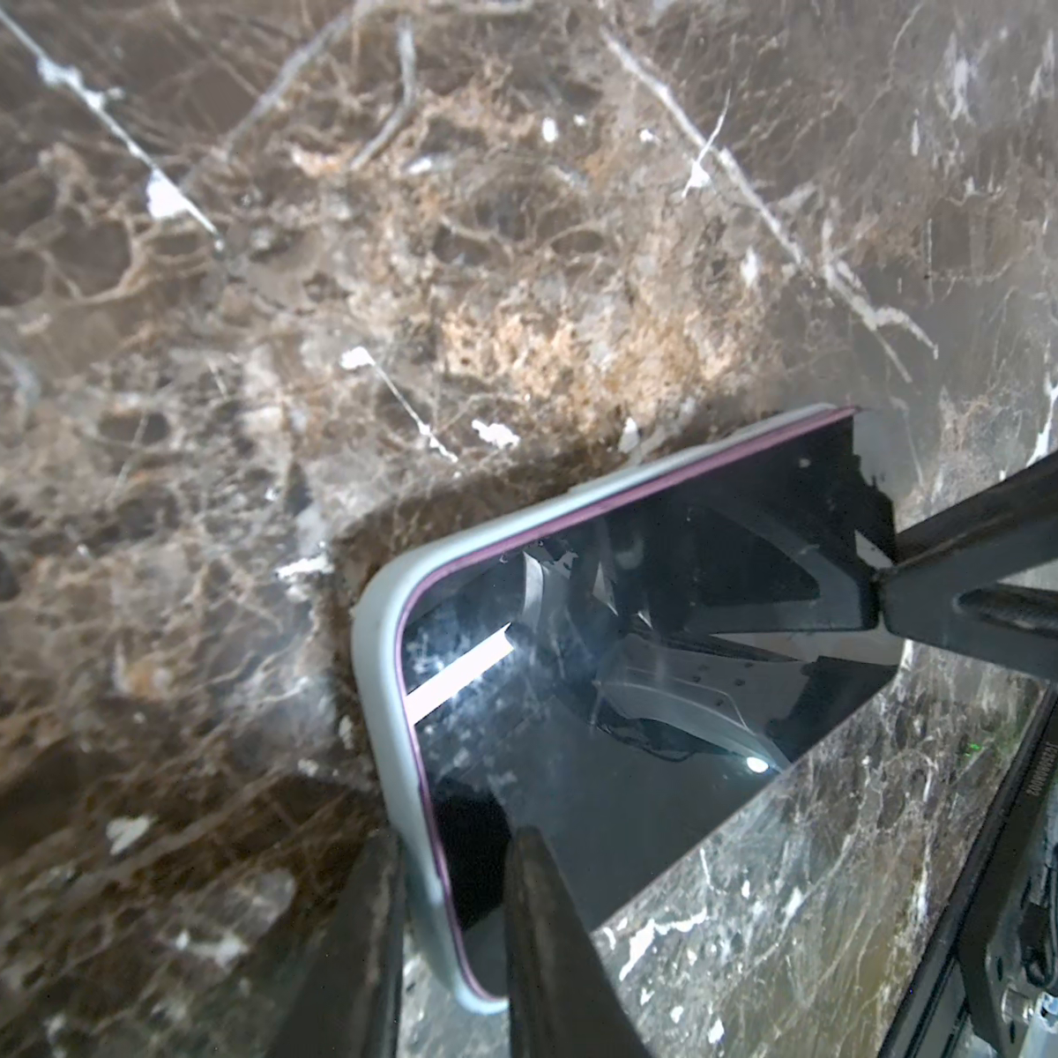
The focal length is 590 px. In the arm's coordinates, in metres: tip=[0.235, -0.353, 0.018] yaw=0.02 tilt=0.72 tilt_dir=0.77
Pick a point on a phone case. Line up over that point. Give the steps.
Phone case: at (377, 661)
Where the gripper would land: (446, 870)
Error right in the image ≈ -0.012 m
Error up in the image ≈ 0.032 m
Image right, in the arm's axes = (cos(yaw), sin(yaw)) = (cos(0.02), sin(0.02)) = (1.000, 0.020)
Image up, in the arm's axes = (-sin(yaw), cos(yaw)) = (-0.020, 1.000)
Move = error right * image right + error up * image up = -0.012 * (1.000, 0.020) + 0.032 * (-0.020, 1.000) = (-0.013, 0.032) m
New position = tip + move = (0.235, -0.353) + (-0.013, 0.032) = (0.222, -0.321) m
Distance to move = sqrt((-0.013)^2 + 0.032^2) = 0.035 m
Lined up to begin with (within 0.02 m)? 0.035 >= 0.02, so no
